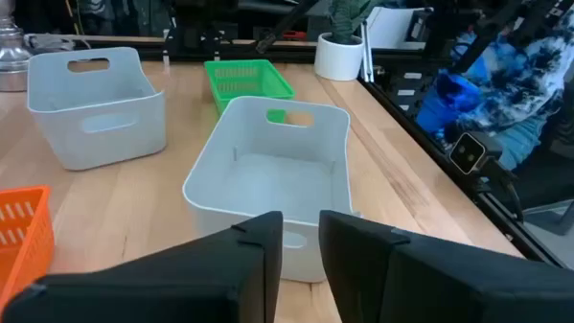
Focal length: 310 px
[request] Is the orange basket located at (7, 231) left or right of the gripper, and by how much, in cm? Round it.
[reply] 25 centimeters to the left or so.
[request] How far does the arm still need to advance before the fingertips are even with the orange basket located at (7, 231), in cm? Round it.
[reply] Roughly 14 centimeters.
